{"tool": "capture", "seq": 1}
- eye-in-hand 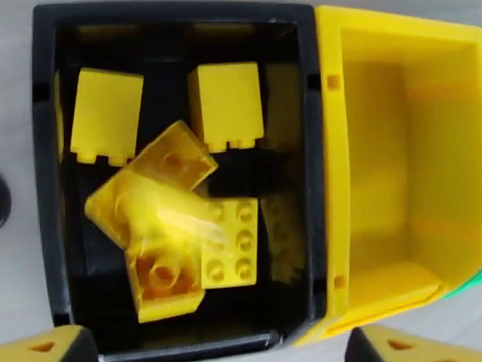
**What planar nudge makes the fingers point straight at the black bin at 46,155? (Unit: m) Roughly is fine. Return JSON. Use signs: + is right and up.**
{"right_m": -0.06, "up_m": 0.01}

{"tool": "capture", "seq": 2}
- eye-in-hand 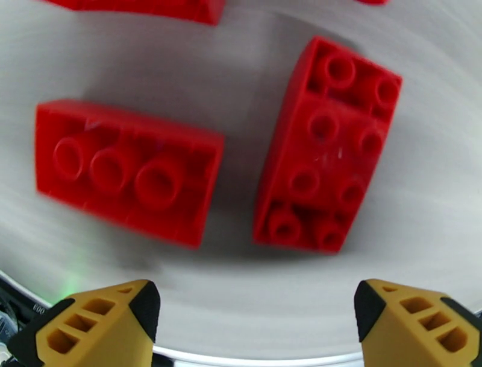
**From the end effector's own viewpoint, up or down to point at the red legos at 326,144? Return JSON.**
{"estimate": "up"}

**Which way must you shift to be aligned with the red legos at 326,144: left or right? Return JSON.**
{"estimate": "right"}

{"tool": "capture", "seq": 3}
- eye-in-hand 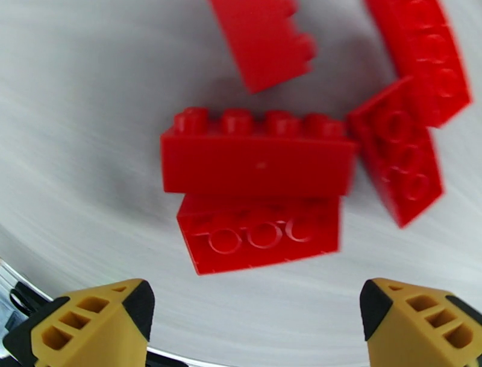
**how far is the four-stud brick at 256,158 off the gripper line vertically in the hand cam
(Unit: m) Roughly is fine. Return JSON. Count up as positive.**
{"up_m": 0.05}

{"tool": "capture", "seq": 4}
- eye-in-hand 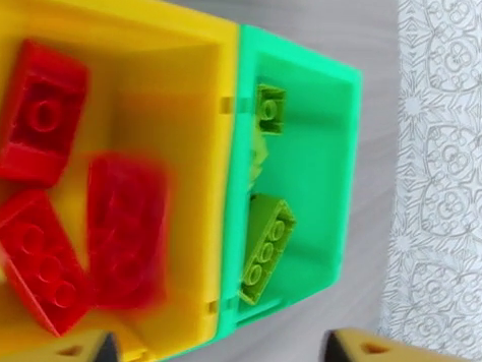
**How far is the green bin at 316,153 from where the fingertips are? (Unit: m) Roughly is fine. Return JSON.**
{"estimate_m": 0.20}

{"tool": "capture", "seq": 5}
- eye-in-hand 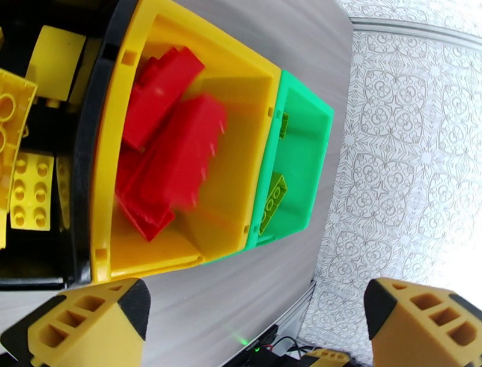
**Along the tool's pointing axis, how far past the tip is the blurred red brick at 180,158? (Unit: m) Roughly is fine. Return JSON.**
{"estimate_m": 0.08}

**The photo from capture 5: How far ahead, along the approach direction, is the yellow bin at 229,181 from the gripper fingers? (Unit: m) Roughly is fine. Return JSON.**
{"estimate_m": 0.11}

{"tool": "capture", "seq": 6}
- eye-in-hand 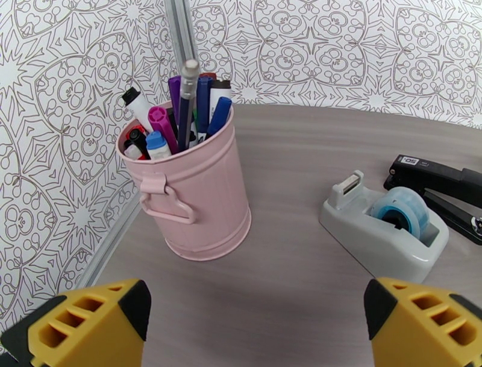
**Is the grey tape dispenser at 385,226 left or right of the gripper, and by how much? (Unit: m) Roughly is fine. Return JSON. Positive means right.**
{"right_m": 0.10}

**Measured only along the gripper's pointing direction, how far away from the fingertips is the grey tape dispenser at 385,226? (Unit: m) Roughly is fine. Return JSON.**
{"estimate_m": 0.07}

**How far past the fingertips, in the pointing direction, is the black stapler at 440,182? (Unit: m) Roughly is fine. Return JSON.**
{"estimate_m": 0.12}

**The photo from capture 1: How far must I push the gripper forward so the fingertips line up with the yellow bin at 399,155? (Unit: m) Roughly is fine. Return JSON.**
{"estimate_m": 0.18}

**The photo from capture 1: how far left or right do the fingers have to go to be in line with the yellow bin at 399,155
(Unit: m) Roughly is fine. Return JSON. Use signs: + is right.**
{"right_m": 0.13}

